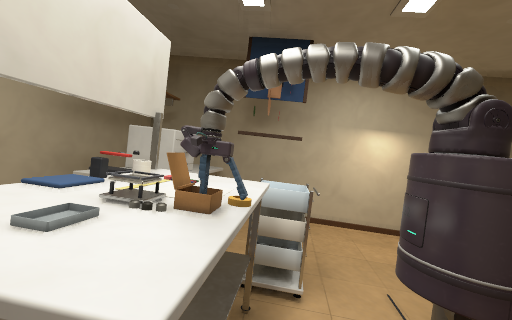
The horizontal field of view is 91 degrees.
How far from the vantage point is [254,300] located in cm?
189.1

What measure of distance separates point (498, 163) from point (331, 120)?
155.21 inches

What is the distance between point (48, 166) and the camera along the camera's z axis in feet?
9.37

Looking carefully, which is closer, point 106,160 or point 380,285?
point 106,160

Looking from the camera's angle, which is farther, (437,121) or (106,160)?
(106,160)

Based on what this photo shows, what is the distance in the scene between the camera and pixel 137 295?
0.34 m

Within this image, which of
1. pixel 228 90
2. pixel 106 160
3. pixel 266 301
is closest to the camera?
pixel 228 90

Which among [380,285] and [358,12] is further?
[358,12]

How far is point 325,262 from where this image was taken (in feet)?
9.00

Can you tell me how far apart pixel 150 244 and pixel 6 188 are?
656mm

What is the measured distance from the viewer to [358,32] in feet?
10.15

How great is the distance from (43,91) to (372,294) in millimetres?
3816

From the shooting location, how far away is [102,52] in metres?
1.17

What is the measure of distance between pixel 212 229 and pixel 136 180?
325 millimetres

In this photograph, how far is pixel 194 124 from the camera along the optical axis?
4.65m

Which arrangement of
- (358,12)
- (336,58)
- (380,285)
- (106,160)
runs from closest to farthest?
(336,58) → (106,160) → (380,285) → (358,12)

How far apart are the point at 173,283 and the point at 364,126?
438.6 cm

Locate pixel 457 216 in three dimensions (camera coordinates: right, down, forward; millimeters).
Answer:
(435, 122, 545)

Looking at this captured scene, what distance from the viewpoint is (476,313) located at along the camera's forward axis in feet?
1.70

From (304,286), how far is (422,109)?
139.80 inches

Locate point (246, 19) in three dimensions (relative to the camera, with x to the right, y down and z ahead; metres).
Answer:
(-0.116, -1.723, 3.099)

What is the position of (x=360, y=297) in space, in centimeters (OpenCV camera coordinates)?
(87.2, 114.8, 210.9)

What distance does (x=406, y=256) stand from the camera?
0.65 metres
